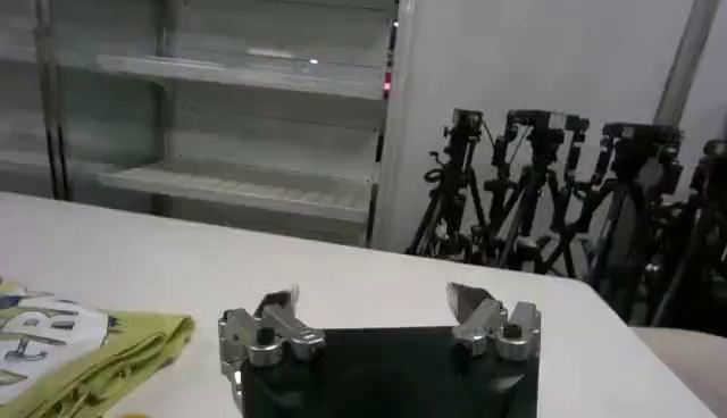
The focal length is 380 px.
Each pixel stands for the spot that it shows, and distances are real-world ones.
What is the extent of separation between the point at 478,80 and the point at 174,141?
4.134 feet

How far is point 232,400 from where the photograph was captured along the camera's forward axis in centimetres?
32.8

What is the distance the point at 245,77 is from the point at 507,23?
100.4cm

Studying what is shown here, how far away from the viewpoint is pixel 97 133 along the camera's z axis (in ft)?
4.00

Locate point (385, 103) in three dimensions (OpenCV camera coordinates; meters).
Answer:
(0.044, -0.283, 0.950)

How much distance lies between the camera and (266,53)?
1440 millimetres

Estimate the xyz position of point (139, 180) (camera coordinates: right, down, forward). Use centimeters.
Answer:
(-74.9, -11.8, 122.2)

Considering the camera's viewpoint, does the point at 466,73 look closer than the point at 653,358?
No

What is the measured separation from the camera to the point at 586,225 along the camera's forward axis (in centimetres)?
135.3

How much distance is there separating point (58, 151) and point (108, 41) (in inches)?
15.87

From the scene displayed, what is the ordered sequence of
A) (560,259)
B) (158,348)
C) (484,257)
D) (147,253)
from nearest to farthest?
(158,348)
(147,253)
(484,257)
(560,259)

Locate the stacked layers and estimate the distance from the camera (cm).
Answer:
[108,360], 32.3 cm

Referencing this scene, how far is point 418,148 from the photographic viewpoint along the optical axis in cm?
153.3

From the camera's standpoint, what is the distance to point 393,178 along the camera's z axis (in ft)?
4.99

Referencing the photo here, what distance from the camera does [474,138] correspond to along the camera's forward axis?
1053 millimetres

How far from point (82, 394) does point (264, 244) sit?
37.7 centimetres

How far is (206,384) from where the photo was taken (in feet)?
1.12

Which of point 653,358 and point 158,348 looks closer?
point 158,348
